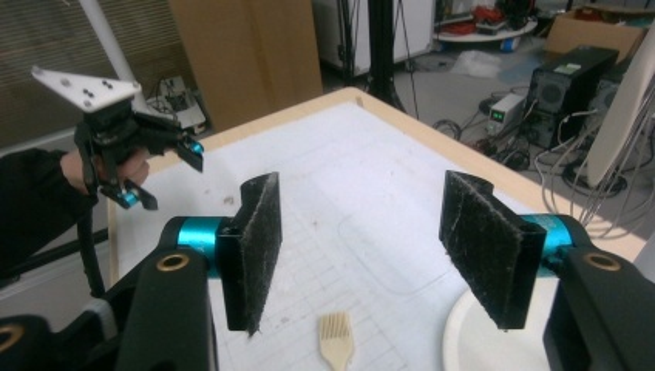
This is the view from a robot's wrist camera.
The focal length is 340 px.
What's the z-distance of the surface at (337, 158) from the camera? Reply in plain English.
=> The surface at (337, 158) sits about 0.59 metres away.
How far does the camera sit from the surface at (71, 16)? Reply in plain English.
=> Looks like 2.02 metres.
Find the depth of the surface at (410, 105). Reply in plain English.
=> The surface at (410, 105) sits about 2.08 metres away.
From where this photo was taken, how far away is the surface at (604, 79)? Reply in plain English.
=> 1.35 metres from the camera.
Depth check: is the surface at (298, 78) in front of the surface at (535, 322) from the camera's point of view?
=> No.
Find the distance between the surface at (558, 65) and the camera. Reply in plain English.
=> I'd estimate 1.44 metres.
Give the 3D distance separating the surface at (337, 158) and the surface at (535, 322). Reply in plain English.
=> Best guess: 0.37 metres.
